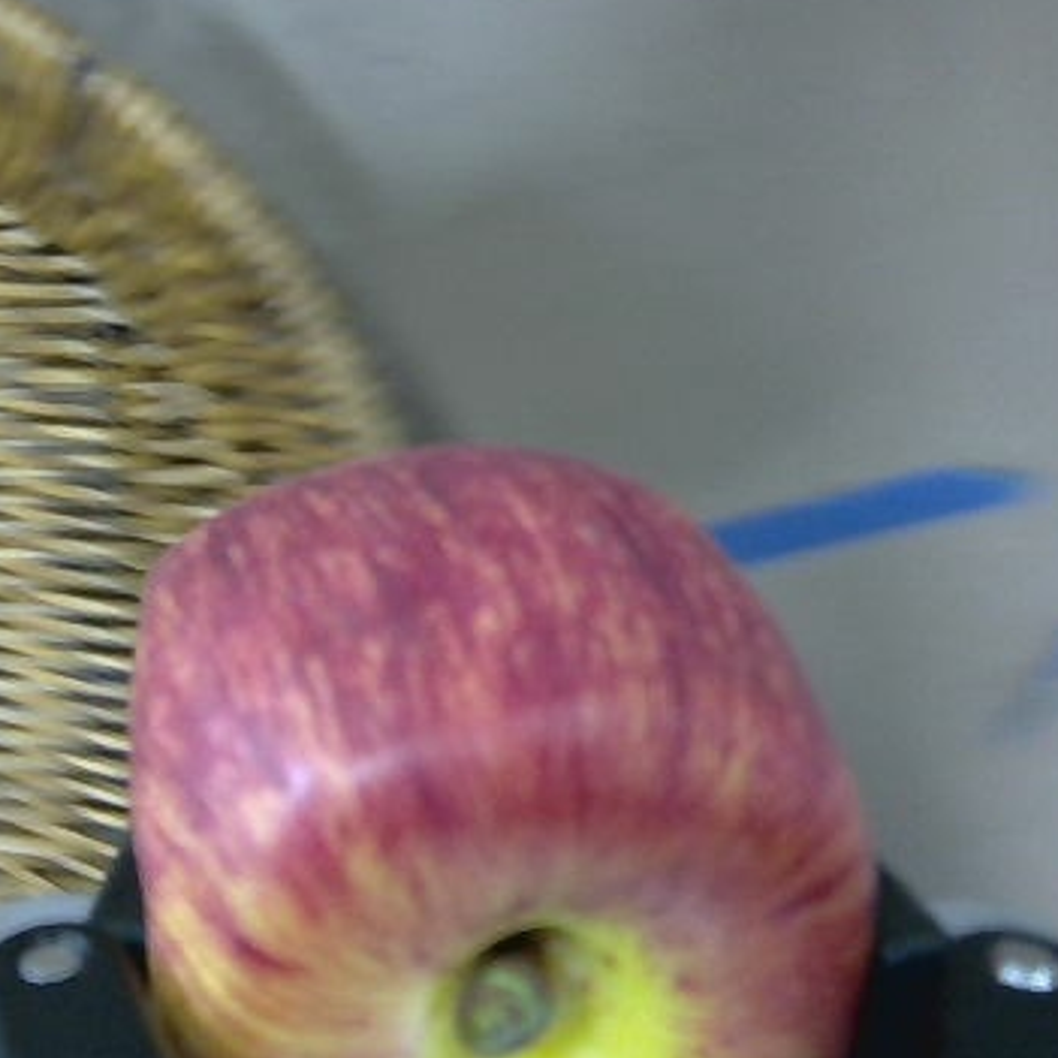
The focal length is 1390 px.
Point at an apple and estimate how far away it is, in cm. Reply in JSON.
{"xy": [498, 809], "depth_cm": 10.6}
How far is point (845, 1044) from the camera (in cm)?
10.1
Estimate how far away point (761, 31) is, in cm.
24.8
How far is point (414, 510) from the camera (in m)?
0.130
